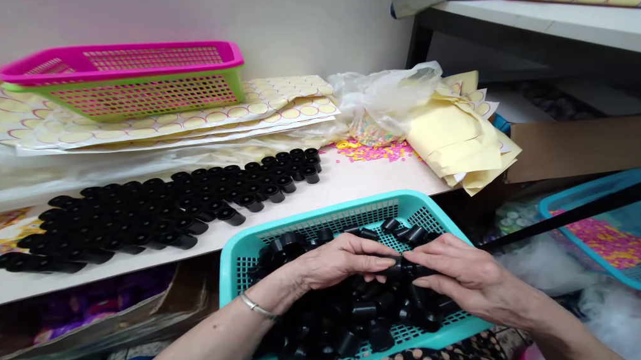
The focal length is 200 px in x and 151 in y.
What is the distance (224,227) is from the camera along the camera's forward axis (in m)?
0.393

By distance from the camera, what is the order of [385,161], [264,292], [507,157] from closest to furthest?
[264,292] → [507,157] → [385,161]

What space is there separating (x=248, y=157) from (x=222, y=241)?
230 millimetres

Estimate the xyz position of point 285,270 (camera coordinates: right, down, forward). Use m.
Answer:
(-0.037, 0.130, 0.216)

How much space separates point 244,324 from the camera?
0.195 meters

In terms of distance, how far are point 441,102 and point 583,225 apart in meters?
0.557

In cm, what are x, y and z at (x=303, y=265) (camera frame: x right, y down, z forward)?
(-1.8, 12.0, 21.0)

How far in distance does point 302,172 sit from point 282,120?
16.6 centimetres

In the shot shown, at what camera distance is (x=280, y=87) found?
543 mm

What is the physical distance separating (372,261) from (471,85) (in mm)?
547

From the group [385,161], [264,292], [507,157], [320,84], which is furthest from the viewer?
[320,84]

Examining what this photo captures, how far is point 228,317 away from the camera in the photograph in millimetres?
202

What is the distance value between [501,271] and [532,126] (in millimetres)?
441

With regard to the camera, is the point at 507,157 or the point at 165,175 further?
the point at 165,175

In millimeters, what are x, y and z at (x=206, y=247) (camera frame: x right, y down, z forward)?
(-190, 154, 369)

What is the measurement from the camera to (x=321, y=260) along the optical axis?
0.677 feet

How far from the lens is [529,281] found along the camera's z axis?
1.274 feet

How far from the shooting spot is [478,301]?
0.139m

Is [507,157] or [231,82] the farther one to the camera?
[231,82]

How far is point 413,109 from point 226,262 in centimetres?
57.0

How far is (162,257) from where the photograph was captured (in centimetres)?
36.5

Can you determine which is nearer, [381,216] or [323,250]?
[323,250]

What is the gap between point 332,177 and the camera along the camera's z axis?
0.442 metres
